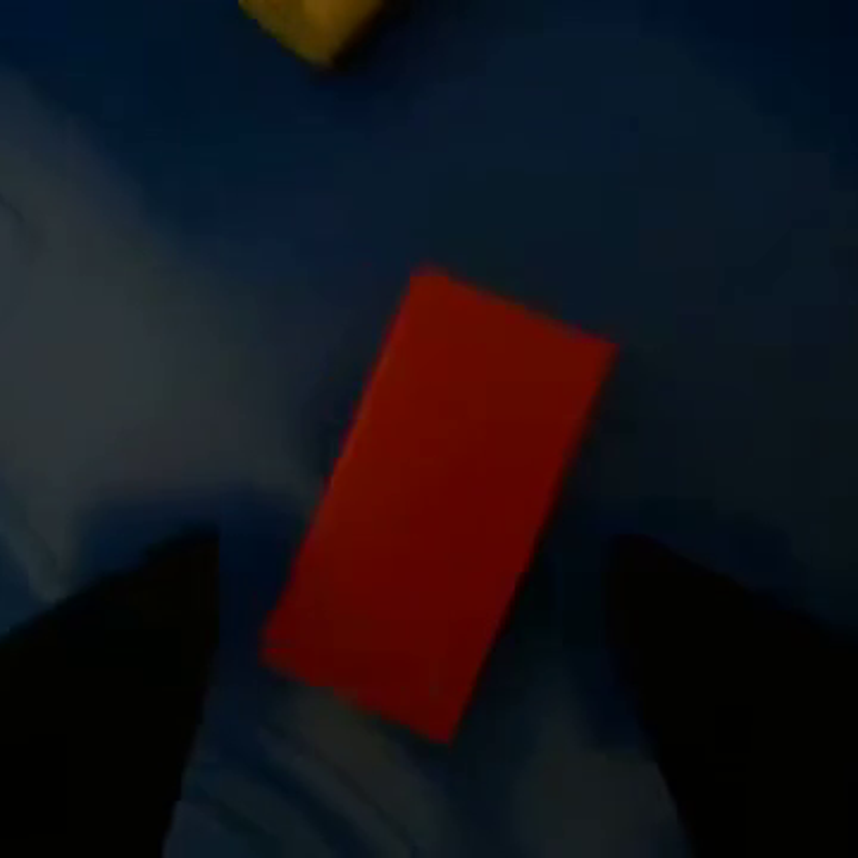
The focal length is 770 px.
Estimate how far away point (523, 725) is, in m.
0.119
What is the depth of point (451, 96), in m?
0.120
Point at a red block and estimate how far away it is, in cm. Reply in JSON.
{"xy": [442, 506], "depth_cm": 9.5}
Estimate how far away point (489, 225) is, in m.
0.119
